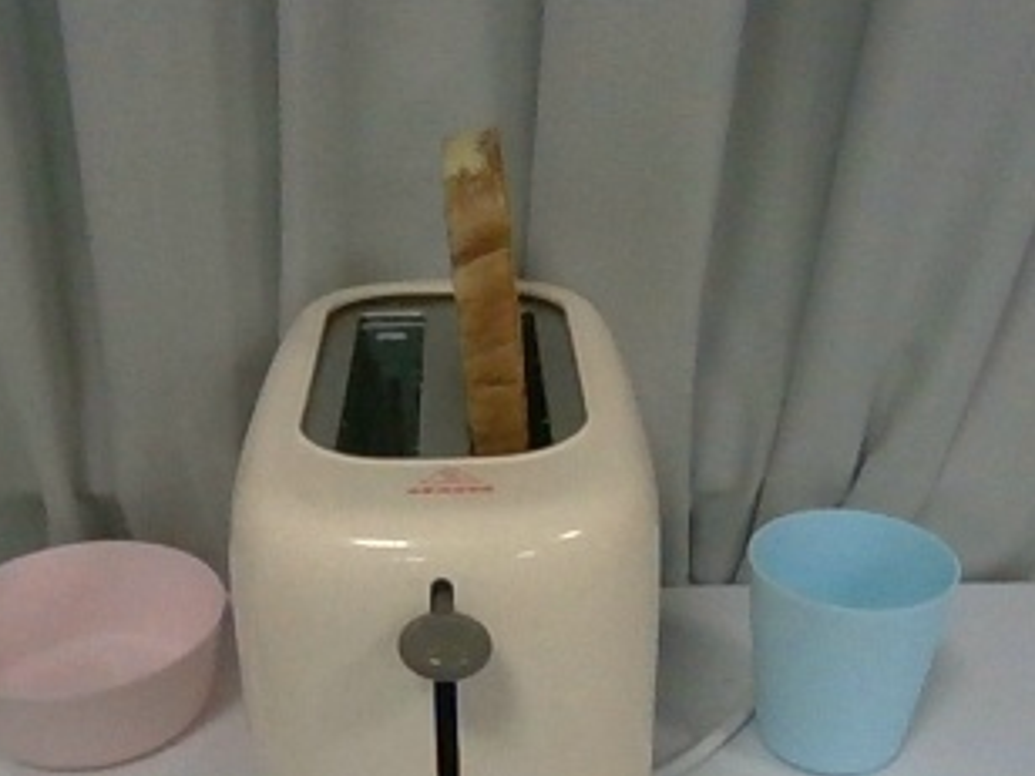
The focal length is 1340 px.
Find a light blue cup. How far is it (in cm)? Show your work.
Position in the image: (814, 643)
Edge pixels: (855, 512), (855, 774)
Size in the image = 774 - 512 = 262 px
Physical size ≈ 10.1 cm
Distance from the camera = focal length · physical size / size in the image = 1340 · 10.1 / 262 = 51.7 cm
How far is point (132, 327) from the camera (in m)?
0.538
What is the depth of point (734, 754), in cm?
52.3
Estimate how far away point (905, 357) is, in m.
0.547
